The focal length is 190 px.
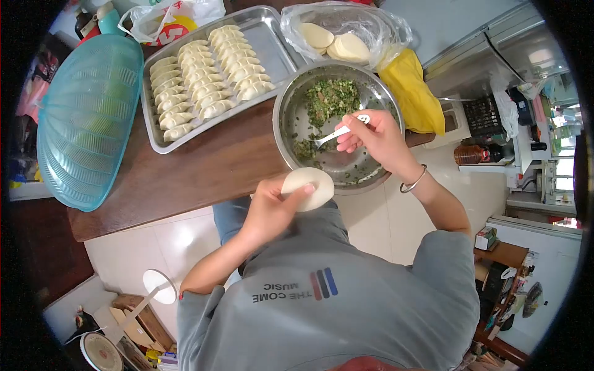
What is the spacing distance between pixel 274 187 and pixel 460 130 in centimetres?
116.6

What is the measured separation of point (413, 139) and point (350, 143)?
0.23 m

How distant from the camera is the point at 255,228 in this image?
25.5cm

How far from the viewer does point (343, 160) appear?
35.3 centimetres

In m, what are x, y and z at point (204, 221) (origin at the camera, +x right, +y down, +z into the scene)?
(-0.629, 0.283, 1.121)

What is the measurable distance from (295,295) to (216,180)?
23.7 cm

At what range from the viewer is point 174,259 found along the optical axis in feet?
3.34

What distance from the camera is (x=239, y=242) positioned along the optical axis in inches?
10.30

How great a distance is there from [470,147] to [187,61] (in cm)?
172.9

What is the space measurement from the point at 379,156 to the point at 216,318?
32.7cm

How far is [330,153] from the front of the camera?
348 mm

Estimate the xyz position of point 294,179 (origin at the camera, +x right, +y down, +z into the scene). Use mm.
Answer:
(-7, 2, 259)

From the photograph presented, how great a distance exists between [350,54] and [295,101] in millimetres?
173

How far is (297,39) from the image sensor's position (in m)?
0.28

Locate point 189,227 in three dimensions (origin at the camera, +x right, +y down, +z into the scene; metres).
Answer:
(-0.724, 0.326, 1.064)

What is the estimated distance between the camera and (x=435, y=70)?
0.34 m

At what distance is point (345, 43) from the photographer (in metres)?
0.33

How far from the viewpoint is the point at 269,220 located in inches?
9.89
